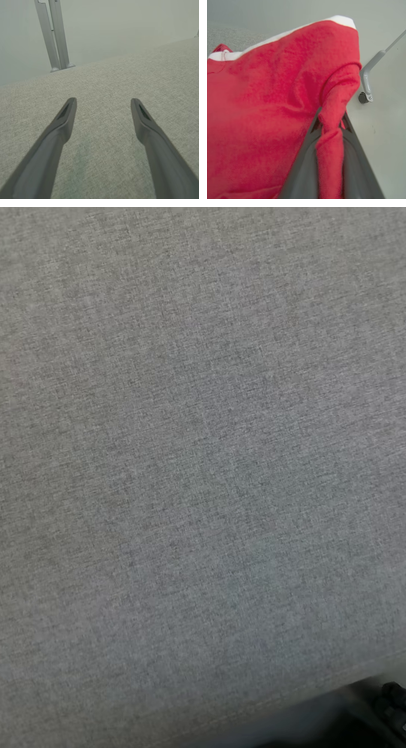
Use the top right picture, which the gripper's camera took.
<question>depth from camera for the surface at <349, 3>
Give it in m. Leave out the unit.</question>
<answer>0.505</answer>
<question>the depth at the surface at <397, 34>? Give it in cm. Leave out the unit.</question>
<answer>62.7</answer>
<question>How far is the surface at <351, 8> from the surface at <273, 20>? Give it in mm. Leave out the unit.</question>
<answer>286</answer>
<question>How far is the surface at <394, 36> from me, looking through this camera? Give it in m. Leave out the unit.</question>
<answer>0.638</answer>
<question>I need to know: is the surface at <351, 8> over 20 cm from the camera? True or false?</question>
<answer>True</answer>
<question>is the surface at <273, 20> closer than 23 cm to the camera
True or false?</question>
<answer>False</answer>
